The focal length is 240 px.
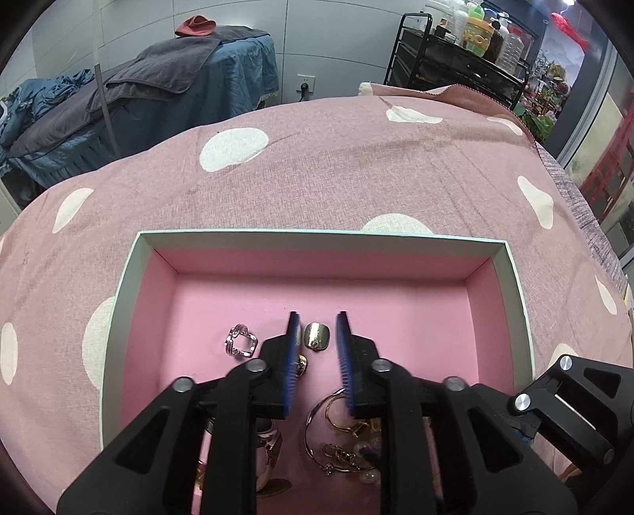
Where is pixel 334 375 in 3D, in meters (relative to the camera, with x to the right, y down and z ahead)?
(0.010, 0.064, 0.118)

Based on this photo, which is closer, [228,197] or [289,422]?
[289,422]

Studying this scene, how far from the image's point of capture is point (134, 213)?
0.163 meters

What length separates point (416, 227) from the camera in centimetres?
16.3

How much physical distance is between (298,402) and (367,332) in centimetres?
5.4

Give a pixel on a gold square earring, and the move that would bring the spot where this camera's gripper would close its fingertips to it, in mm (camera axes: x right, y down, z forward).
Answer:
[315,335], offset (0, 8, -4)

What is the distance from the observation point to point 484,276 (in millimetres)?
121

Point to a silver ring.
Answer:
(241, 342)

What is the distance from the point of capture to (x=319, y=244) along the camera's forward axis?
11.1 centimetres

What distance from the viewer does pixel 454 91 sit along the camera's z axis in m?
0.285

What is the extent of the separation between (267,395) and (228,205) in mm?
136

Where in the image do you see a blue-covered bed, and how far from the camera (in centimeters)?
(221, 89), 50.8 centimeters

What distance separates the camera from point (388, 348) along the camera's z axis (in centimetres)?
12.5

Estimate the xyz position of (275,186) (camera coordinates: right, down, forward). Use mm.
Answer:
(-30, -51, 174)

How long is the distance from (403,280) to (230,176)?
0.494 ft

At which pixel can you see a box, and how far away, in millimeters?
[122, 301], 89 millimeters

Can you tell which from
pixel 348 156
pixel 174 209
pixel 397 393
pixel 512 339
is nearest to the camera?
pixel 397 393

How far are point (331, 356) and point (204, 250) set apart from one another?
0.087 m

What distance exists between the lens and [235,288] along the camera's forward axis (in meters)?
0.140

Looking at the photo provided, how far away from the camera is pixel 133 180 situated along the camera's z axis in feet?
0.596

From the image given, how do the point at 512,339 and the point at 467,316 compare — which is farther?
the point at 467,316
